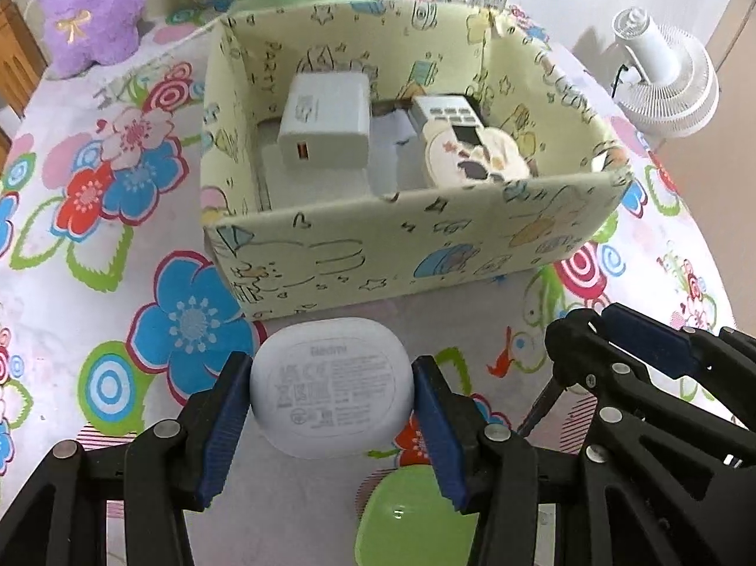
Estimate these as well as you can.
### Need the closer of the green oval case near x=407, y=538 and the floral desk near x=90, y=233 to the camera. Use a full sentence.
For the green oval case near x=407, y=538 versus the floral desk near x=90, y=233, closer to the camera is the green oval case.

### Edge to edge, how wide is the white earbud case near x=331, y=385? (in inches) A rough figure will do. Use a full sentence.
The real-world width of the white earbud case near x=331, y=385 is close to 2 in.

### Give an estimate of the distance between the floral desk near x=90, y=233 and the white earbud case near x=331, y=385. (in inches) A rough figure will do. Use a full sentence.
In the real scene, the floral desk near x=90, y=233 and the white earbud case near x=331, y=385 are separated by 8 in, point to point.

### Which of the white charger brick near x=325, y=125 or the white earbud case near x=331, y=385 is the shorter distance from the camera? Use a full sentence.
Of the white earbud case near x=331, y=385 and the white charger brick near x=325, y=125, the one nearer the lens is the white earbud case.

